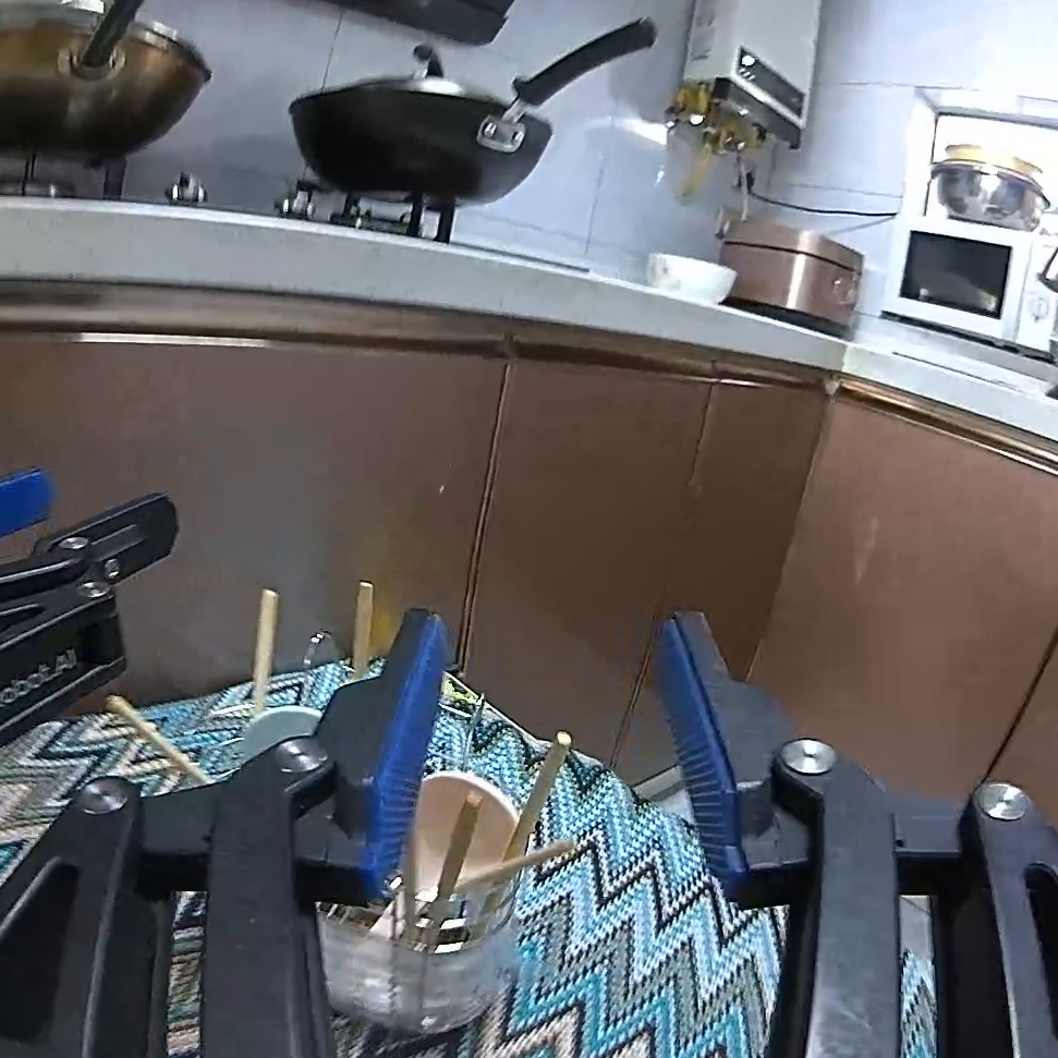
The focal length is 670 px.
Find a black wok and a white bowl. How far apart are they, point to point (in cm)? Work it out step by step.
Black wok: at (425, 140), depth ~ 63.3 cm
White bowl: at (685, 277), depth ~ 122.1 cm
Gap across the image ~ 38.3 cm
Depth gap = 122.1 - 63.3 = 58.8 cm
Total distance = sqrt(gap across the image**2 + depth gap**2) = sqrt(38.3**2 + 58.8**2) = 70.2 cm
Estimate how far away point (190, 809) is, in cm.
7.2
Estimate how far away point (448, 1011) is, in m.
0.222
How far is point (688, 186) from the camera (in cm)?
140.6
